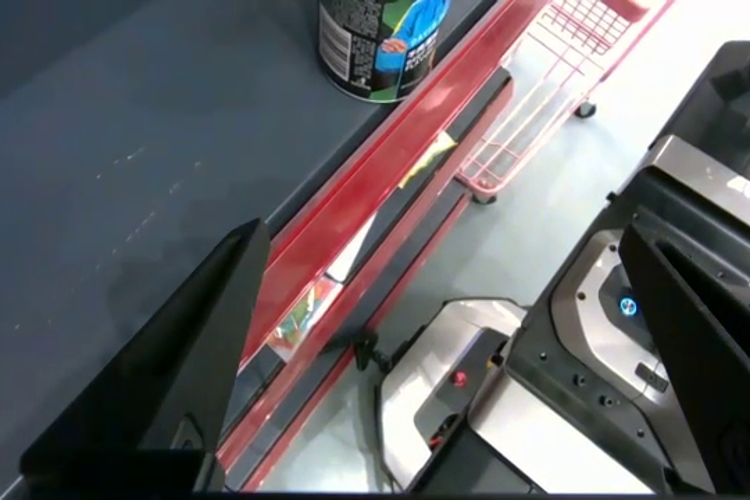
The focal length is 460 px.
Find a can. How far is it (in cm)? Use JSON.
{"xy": [378, 34], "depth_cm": 21.1}
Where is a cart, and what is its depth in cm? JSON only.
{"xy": [597, 27], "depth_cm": 75.2}
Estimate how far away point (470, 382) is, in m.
0.987
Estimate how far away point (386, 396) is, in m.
0.942
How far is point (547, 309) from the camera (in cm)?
39.3
